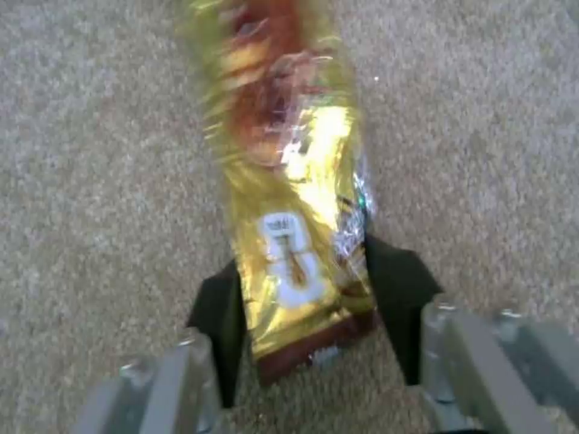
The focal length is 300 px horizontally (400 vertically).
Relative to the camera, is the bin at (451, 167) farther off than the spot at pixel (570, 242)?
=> Not in view.
